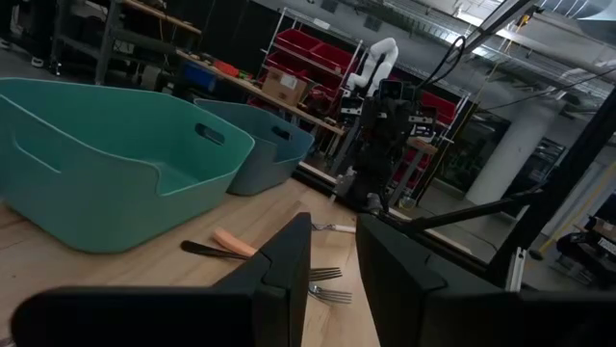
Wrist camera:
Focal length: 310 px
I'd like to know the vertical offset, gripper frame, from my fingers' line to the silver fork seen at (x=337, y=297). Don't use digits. down by twenty-four centimetres
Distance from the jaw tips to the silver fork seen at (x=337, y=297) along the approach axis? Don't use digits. twenty-four centimetres
